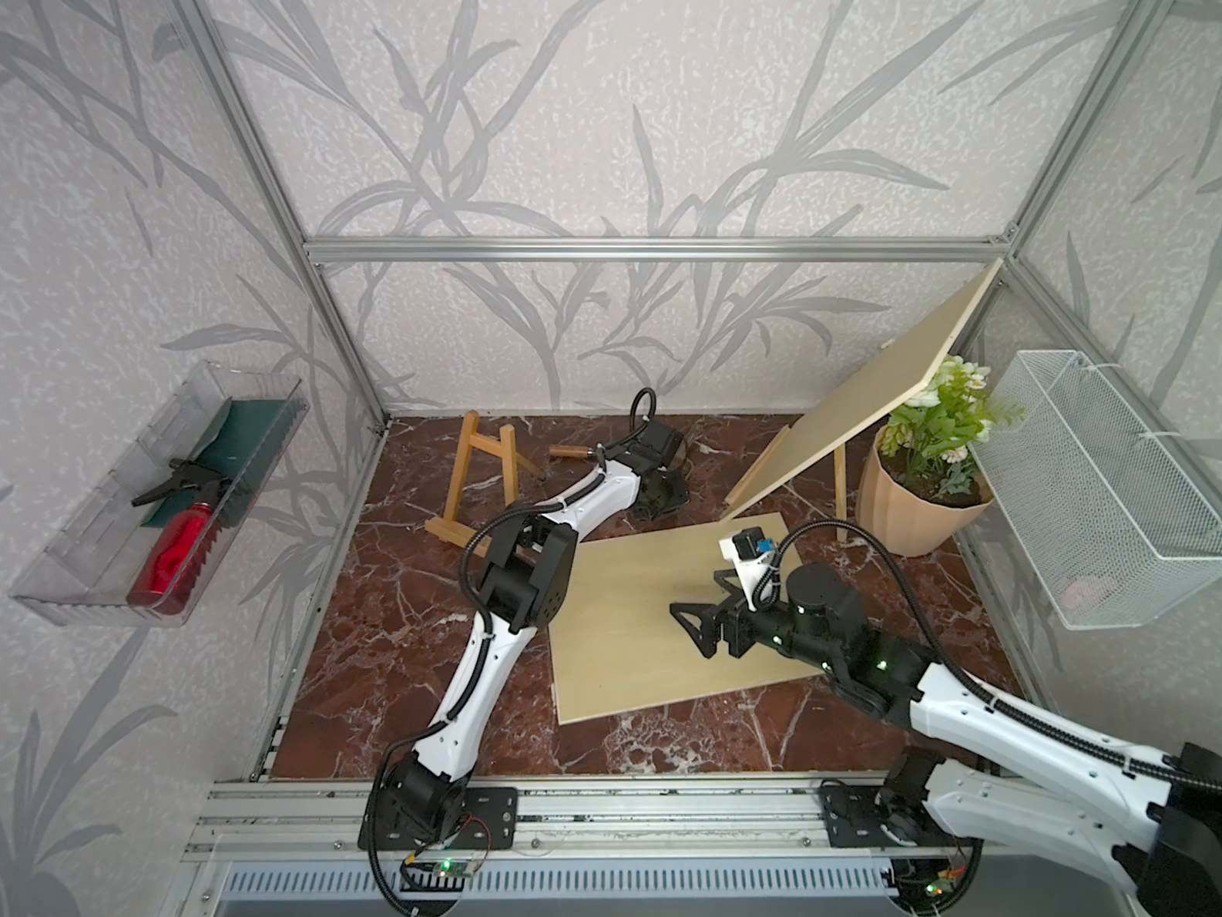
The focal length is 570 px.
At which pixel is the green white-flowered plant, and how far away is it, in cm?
(940, 430), 84.0 cm
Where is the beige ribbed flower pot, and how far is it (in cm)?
(909, 502), 86.9 cm
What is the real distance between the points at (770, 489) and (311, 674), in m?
0.76
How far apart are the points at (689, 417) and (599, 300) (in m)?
0.33
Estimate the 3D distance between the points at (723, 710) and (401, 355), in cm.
89.2
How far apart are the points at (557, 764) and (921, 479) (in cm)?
74.1
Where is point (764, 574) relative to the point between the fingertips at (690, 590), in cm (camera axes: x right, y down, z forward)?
7.4, -4.1, -10.0
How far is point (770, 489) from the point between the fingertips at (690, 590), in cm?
19.4
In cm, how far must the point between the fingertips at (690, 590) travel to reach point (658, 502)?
21.4
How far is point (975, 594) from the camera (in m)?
0.97
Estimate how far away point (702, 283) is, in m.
1.04
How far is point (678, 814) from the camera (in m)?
0.77
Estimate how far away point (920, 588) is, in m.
0.97
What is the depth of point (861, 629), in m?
0.59
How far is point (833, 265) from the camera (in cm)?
101.2
